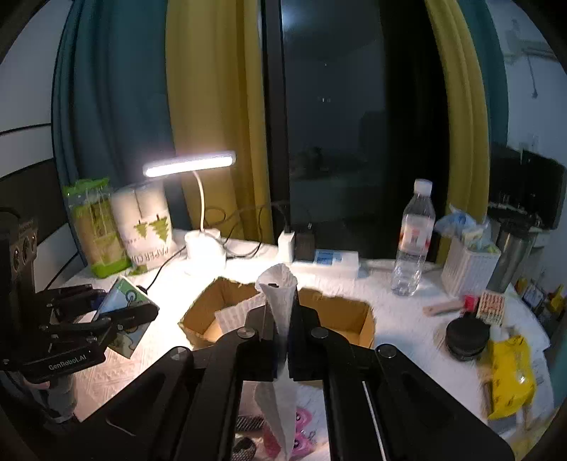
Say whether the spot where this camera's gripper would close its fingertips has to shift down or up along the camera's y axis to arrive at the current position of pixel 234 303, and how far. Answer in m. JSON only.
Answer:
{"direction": "down", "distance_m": 0.096}

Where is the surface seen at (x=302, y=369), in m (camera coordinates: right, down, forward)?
(0.008, 0.048, 0.066)

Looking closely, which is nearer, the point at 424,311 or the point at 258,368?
the point at 258,368

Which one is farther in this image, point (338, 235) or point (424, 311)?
point (338, 235)

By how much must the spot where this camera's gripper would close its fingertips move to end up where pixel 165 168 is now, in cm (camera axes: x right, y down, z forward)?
(-18.2, -13.6, 17.2)

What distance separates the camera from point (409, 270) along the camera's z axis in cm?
35.1

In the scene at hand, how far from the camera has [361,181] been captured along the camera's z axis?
84.1 centimetres

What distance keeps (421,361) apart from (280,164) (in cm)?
76.2

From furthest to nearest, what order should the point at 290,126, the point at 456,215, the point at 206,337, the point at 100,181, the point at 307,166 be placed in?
the point at 307,166
the point at 290,126
the point at 100,181
the point at 456,215
the point at 206,337

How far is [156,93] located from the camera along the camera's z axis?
0.51 metres

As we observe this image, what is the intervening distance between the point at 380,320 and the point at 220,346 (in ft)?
1.15

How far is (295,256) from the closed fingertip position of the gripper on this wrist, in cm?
35.0

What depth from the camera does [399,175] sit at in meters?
0.81

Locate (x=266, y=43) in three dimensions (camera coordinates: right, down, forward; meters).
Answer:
(-0.051, -0.692, 0.583)

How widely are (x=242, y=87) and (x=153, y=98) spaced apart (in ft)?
0.96

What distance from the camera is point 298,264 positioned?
0.47 meters

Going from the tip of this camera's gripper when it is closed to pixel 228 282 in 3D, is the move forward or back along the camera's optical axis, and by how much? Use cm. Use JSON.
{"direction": "forward", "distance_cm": 23.6}

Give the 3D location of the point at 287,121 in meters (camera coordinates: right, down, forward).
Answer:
(0.028, -0.414, 0.747)

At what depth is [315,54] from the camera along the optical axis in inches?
24.94

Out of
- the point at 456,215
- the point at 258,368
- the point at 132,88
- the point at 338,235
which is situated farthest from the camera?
the point at 338,235

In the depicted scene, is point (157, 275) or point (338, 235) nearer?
point (157, 275)

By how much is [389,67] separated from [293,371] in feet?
3.44

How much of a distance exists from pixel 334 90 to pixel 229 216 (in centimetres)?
62.0

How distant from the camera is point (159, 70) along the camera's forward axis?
46.9 cm

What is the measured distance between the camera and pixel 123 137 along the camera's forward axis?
0.54 meters

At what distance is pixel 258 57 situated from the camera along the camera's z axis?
45.6 centimetres

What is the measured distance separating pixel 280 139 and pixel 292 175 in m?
0.15
